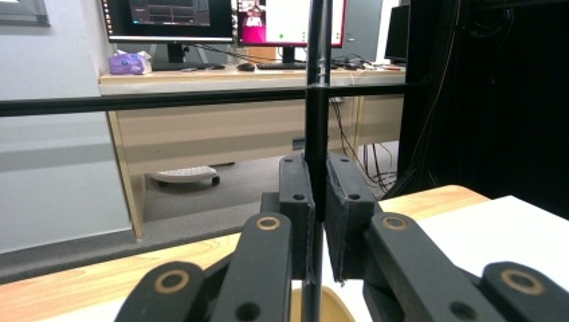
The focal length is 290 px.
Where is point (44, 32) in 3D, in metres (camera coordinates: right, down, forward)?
(-0.804, -0.428, 0.968)

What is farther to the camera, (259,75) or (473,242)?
(259,75)

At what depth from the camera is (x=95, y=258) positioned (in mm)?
1189

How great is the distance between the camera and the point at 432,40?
124.9 cm

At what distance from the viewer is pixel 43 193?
1139 millimetres

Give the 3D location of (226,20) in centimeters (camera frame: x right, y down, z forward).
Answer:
(-31.0, -73.4, 152.1)

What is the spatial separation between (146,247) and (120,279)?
1.075 m

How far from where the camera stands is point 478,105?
1313mm

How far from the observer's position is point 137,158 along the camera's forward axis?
125.8 cm

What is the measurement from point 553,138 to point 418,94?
0.513 meters

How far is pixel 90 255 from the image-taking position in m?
1.199

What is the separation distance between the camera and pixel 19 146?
3.467 ft

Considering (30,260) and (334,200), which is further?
(30,260)

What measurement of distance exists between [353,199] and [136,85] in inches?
47.88

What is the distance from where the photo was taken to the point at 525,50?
1.121 meters

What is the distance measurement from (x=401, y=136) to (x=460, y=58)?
0.409 m

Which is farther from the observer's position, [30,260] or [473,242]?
[30,260]
